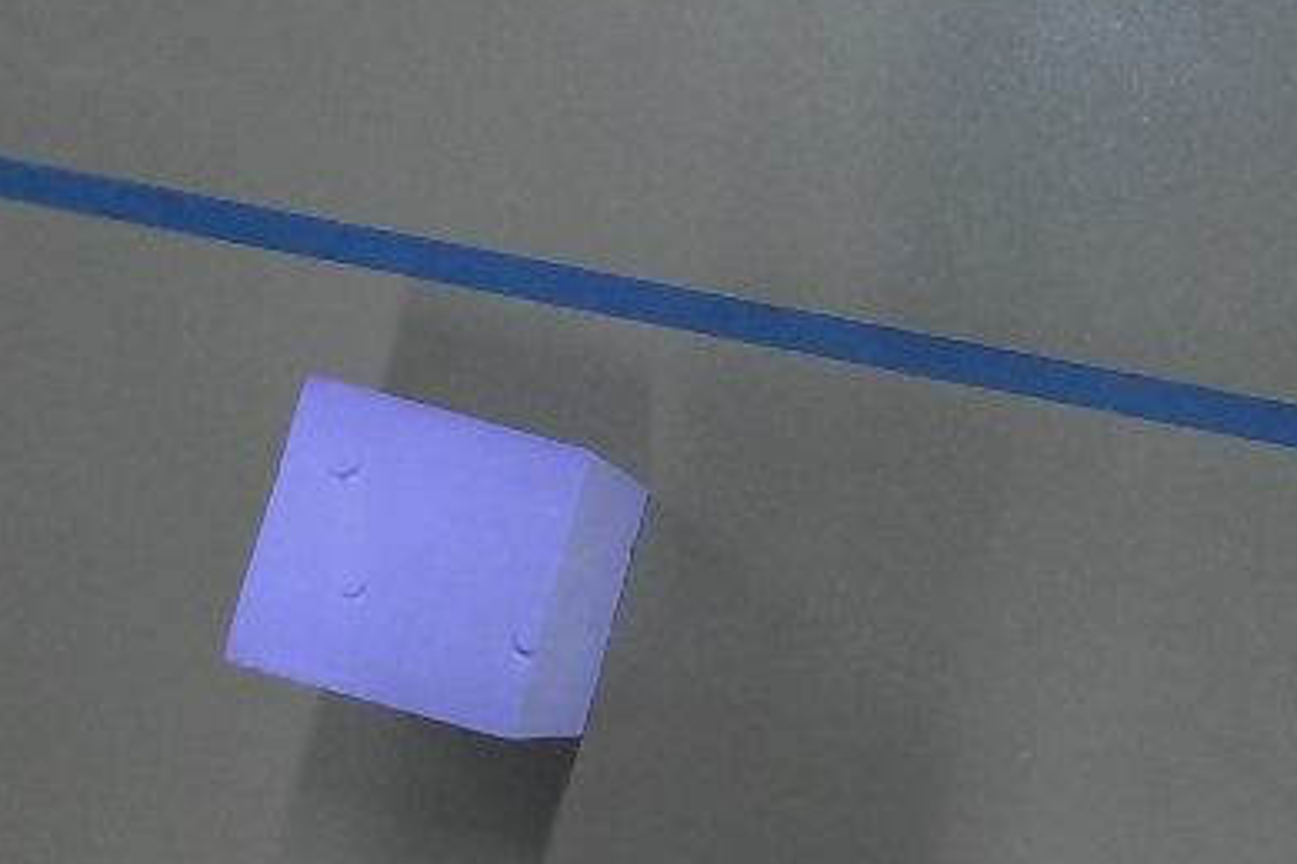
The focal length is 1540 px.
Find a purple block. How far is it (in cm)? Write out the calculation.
Pixel: (435, 572)
Edges: (399, 706), (478, 423)
Span in the image = √((478 − 399)² + (706 − 423)²) = 294 px
Physical span ≈ 5.9 cm
Depth = focal length × physical span ÷ span in the image = 1540 × 5.9 ÷ 294 = 30.9 cm
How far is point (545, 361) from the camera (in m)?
0.37
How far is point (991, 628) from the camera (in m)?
0.36
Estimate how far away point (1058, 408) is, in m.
0.37
